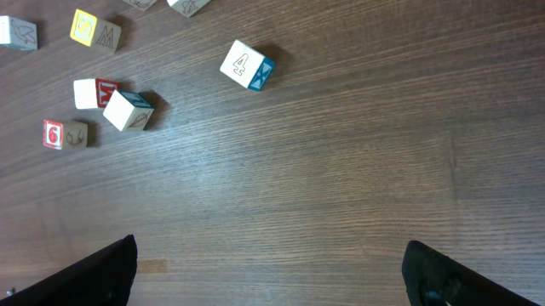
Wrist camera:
Would the robot find the block at x=247, y=66 narrow enough for its fingers, which open to 20 millimetres? Return a boolean.
False
which direction does the cube at x=18, y=30 need to be dragged to reach the block at x=247, y=66, right or left?
Right
